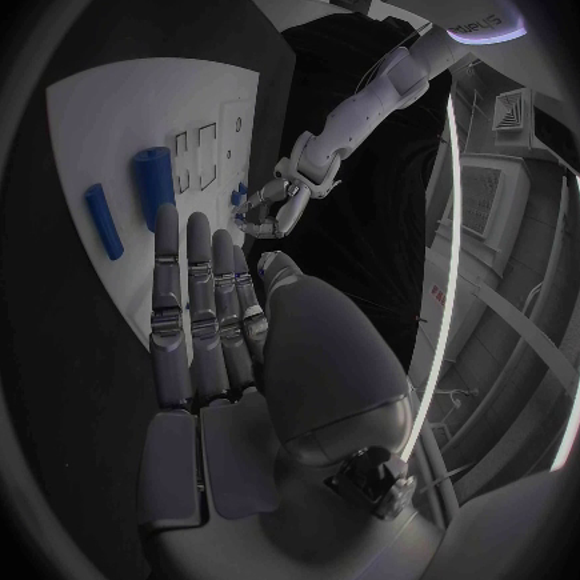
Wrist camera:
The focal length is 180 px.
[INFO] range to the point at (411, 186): 0.965 m
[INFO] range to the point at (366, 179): 0.923 m
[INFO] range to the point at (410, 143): 0.916 m
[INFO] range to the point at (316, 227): 0.934 m
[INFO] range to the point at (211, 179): 0.221 m
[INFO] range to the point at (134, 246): 0.129 m
